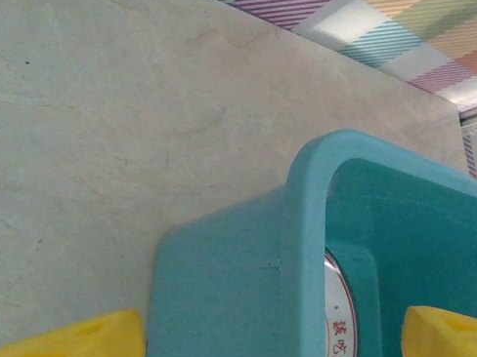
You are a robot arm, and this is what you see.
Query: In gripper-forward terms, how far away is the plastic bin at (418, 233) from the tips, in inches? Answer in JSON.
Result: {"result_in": 10.3}
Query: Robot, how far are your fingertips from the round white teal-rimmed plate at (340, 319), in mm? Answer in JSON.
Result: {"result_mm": 287}
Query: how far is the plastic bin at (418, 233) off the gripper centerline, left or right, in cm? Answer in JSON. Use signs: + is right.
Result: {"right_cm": 15.4}
